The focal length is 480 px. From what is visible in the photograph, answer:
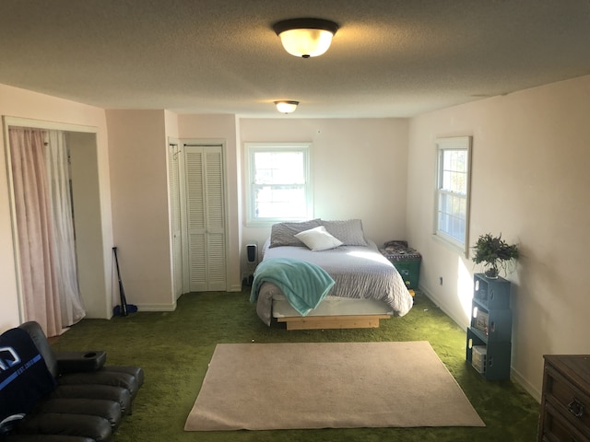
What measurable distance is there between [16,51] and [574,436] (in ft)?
11.1

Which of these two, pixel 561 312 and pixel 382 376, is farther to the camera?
pixel 382 376

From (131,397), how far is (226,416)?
0.68 meters

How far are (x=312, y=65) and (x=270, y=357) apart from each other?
275cm

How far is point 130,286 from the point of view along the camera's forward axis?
5738mm

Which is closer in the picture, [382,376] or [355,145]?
[382,376]

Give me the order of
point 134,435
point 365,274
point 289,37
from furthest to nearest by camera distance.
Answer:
point 365,274
point 134,435
point 289,37

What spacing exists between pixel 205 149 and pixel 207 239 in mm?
1186

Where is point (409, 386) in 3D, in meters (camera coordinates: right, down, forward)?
(0.93, 1.34, 3.88)

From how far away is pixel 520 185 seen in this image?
3.92 metres

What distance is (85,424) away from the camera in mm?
2760

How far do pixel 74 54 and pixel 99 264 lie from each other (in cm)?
339

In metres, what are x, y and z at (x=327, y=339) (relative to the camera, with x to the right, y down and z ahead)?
(0.33, 1.20, 4.87)

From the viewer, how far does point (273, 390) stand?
12.6 feet

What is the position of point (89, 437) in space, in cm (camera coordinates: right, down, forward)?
(-115, 122, 270)

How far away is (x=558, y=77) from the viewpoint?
3207 millimetres

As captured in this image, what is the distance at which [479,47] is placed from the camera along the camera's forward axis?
227 centimetres

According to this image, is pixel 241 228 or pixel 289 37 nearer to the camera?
pixel 289 37

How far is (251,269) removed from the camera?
6883mm

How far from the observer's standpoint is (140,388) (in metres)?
3.84

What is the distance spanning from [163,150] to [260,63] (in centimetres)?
318

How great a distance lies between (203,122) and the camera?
241 inches

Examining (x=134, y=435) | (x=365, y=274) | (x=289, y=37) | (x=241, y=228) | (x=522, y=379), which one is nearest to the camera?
(x=289, y=37)
